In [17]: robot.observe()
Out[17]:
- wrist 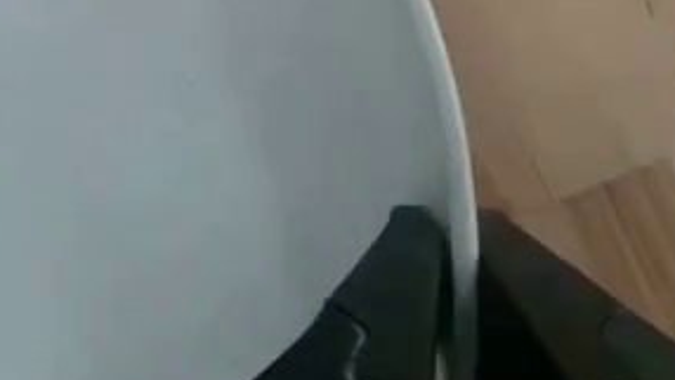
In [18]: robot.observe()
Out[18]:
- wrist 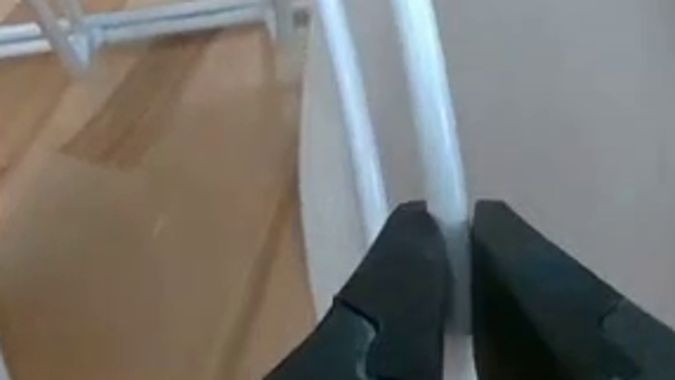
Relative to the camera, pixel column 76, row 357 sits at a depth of 26 cm.
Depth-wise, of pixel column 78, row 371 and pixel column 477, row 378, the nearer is pixel column 477, row 378.
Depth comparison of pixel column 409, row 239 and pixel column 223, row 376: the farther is pixel column 223, row 376.
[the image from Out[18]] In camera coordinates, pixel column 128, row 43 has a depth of 32 cm.
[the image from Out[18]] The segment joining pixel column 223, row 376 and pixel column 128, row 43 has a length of 15 cm.
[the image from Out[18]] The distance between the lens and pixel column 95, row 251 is 28 cm.
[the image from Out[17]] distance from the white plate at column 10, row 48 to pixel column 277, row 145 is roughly 5 cm
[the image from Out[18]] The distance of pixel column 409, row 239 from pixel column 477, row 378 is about 2 cm.
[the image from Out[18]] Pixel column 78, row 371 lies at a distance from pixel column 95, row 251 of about 4 cm.
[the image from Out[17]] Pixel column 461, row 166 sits 10 cm from the camera.
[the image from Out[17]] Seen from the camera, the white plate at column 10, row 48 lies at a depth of 14 cm.
